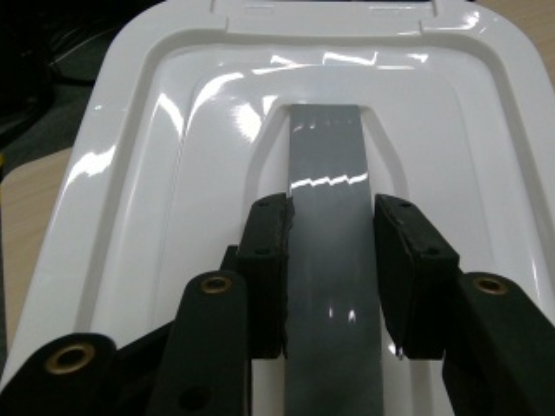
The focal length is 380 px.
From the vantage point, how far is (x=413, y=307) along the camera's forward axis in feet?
0.23

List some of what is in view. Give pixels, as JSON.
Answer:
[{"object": "grey handle strip", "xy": [326, 163]}]

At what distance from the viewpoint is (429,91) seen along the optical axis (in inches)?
5.10

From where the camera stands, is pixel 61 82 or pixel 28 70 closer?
pixel 28 70

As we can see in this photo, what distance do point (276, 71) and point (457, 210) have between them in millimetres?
77

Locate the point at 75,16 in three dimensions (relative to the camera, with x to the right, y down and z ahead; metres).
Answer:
(-0.987, -0.940, 1.894)

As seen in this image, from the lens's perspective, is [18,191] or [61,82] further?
[61,82]

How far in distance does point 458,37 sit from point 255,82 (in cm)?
8.3

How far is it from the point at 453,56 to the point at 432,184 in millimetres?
67

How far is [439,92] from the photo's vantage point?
0.13 meters

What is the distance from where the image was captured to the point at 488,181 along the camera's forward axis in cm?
11.0

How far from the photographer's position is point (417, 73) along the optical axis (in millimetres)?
135

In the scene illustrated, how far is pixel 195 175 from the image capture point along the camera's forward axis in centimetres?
11.1

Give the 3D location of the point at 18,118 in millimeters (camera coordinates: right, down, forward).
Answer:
(-1012, -350, 1526)

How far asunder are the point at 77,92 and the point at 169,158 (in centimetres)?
172.3

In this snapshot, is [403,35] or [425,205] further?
[403,35]

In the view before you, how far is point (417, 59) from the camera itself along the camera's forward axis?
0.14 metres

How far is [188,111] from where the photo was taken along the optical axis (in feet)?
0.41
